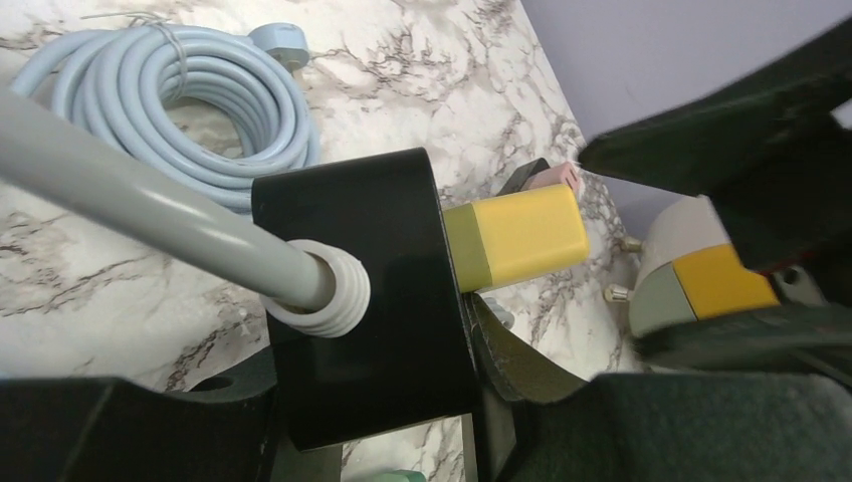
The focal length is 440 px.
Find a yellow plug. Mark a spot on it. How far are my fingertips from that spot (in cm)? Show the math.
Where the fingertips would meet: pixel (409, 301), depth: about 14.9 cm
Yellow plug: pixel (515, 233), depth: about 13.1 cm
Forward = object depth - fingertip depth = 13.1 - 14.9 = -1.8 cm
Right of the fingertips: about 3.3 cm
Down from the fingertips: about -2.3 cm
Total distance = sqrt(forward^2 + right^2 + down^2) = sqrt((-1.8)^2 + 3.3^2 + (-2.3)^2) = 4.4 cm
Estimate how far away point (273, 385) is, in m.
0.07
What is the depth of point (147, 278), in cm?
20.3
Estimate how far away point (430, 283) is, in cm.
8.7
